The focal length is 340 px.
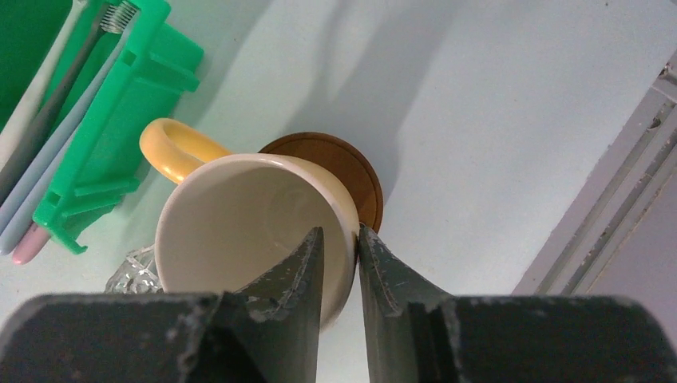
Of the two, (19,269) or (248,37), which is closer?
(248,37)

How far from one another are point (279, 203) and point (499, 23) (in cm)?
19.9

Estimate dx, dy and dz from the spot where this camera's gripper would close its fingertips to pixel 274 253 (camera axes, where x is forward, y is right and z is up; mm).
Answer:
(54, -39, -19)

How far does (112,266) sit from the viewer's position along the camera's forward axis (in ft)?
0.89

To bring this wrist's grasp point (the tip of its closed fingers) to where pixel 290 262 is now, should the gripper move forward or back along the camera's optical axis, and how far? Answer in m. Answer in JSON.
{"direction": "back", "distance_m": 0.049}

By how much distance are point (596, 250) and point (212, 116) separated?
1.092ft

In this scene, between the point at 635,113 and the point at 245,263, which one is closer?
the point at 245,263

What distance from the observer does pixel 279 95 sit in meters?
0.25

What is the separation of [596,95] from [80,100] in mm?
357

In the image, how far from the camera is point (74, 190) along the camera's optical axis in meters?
0.19

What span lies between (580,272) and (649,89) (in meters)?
0.15

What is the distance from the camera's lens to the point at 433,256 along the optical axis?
260 millimetres

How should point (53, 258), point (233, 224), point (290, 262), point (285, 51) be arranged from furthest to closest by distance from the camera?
point (53, 258), point (285, 51), point (233, 224), point (290, 262)

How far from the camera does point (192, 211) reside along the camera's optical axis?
145 mm

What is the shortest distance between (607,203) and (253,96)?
29.3cm

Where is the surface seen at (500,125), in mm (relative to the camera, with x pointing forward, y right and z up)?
(249, 116, 49)

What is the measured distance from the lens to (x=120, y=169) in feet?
0.77

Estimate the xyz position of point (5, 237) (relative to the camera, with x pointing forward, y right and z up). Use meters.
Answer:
(0.206, -0.203, -0.027)

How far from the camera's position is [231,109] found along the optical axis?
0.839 ft

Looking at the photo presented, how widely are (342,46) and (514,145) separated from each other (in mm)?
144

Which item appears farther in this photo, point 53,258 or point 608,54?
point 53,258

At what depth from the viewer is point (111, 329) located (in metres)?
0.03

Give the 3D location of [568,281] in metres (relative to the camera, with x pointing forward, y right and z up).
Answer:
(0.288, 0.192, -0.075)

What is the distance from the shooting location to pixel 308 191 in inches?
8.04

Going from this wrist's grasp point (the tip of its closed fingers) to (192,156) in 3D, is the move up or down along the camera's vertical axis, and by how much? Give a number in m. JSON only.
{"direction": "up", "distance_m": 0.033}

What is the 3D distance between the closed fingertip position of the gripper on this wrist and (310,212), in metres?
0.06

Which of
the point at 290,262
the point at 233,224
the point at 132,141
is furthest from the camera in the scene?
the point at 132,141
